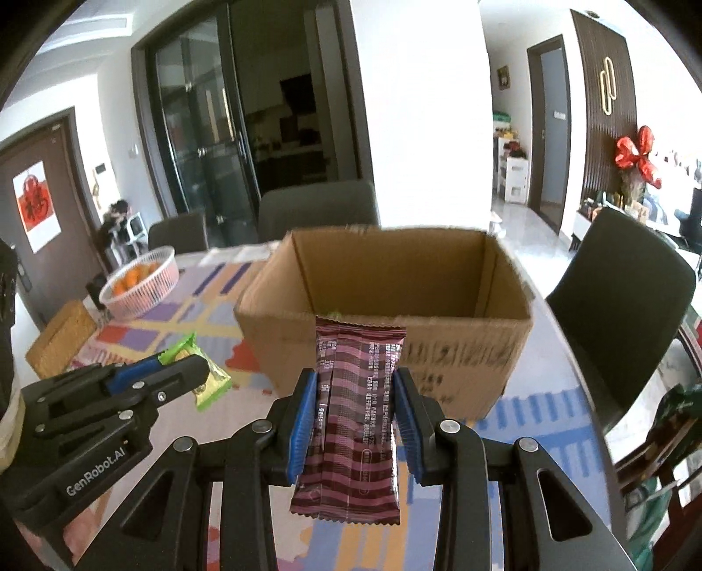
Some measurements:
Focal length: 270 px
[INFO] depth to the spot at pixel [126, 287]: 0.478 metres
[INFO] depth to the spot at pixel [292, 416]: 0.078 metres
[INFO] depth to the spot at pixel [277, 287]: 0.277 metres
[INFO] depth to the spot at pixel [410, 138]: 1.084 metres
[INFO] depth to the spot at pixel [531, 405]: 0.245 metres
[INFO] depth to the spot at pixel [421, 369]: 0.198 metres
